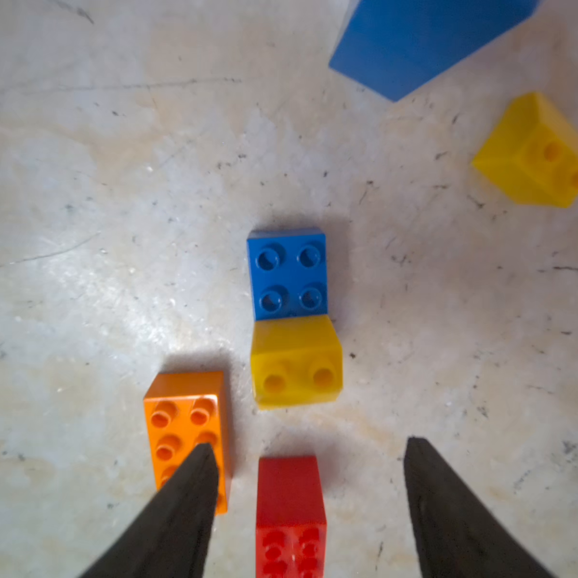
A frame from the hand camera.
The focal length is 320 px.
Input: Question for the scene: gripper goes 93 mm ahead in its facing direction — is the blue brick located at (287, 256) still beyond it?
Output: no
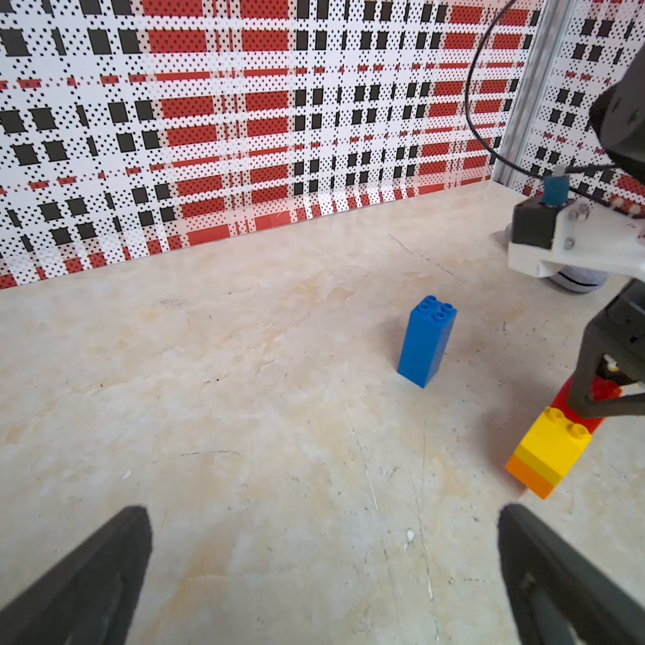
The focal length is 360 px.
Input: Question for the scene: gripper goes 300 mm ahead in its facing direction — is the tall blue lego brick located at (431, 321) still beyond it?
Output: no
